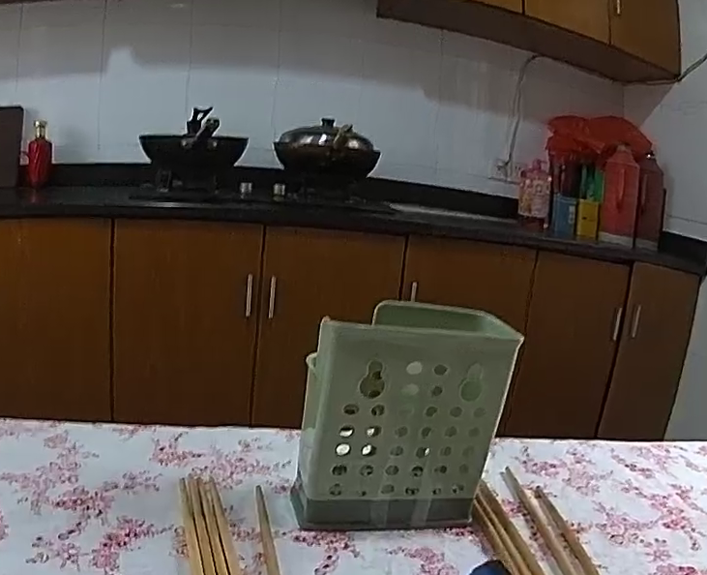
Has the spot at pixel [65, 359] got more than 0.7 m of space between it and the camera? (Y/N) Y
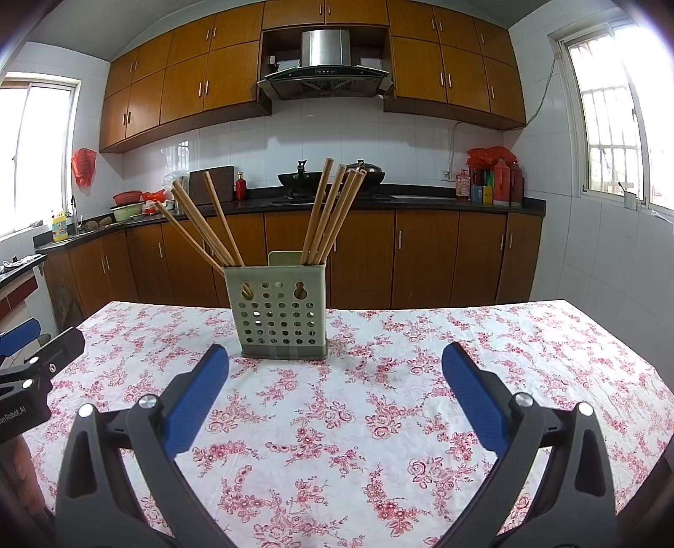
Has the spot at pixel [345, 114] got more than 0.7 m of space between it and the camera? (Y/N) Y
